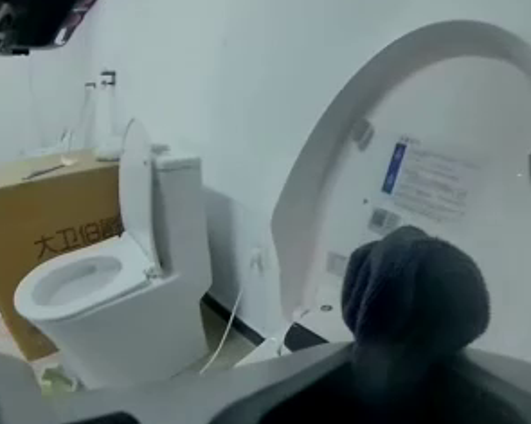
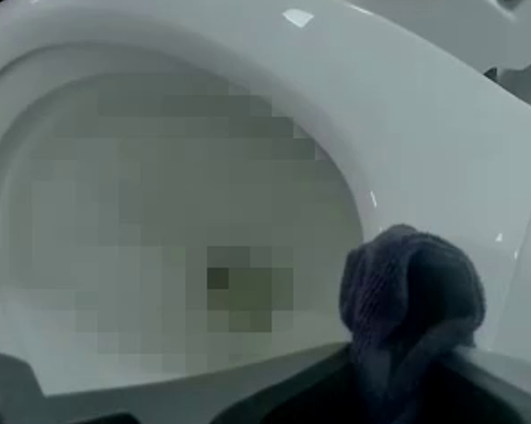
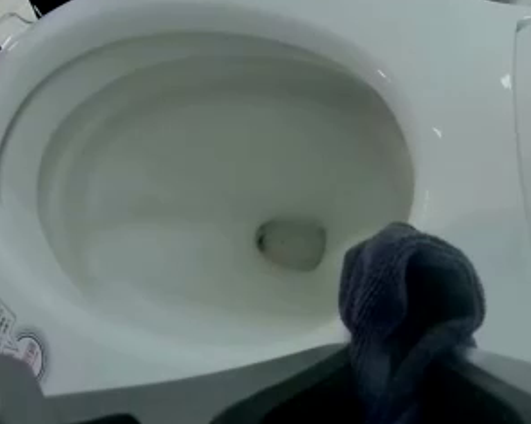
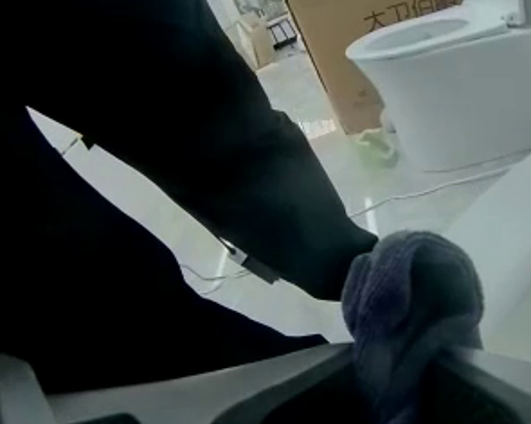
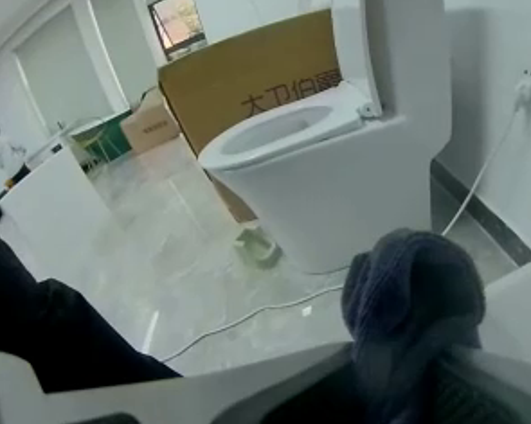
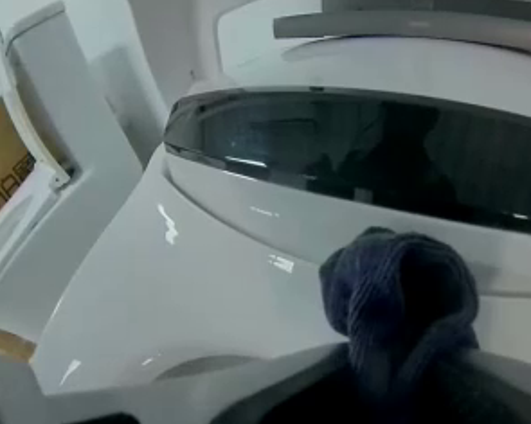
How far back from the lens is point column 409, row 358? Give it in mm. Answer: ~79 mm
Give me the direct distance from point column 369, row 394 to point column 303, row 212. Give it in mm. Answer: ~89 mm
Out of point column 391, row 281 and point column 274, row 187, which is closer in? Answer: point column 391, row 281
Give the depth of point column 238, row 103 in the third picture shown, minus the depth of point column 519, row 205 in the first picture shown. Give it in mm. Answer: 119 mm
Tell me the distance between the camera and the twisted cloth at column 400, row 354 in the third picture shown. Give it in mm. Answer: ~83 mm
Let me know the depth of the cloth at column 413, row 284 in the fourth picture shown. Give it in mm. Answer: ~83 mm
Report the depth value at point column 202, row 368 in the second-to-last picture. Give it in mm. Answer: ~744 mm
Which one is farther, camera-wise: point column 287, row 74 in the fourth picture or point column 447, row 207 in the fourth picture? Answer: point column 287, row 74 in the fourth picture
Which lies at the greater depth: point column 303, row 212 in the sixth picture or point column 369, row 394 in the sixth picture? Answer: point column 303, row 212 in the sixth picture
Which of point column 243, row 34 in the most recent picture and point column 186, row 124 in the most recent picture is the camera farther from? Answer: point column 243, row 34 in the most recent picture
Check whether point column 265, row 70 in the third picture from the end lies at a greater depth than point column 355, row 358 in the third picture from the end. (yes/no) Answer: yes
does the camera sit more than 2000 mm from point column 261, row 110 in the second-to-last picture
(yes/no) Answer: no
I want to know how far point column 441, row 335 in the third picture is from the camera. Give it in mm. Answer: ~77 mm
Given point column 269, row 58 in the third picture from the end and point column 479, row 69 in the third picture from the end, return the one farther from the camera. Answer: point column 269, row 58 in the third picture from the end
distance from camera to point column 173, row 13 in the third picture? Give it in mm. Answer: ~201 mm
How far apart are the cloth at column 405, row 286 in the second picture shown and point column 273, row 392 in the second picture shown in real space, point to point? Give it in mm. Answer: ~53 mm
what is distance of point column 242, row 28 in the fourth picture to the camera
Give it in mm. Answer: ~2788 mm
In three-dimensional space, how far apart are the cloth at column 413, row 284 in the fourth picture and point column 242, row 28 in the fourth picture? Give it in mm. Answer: ~3384 mm
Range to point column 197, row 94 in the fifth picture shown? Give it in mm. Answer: ~907 mm
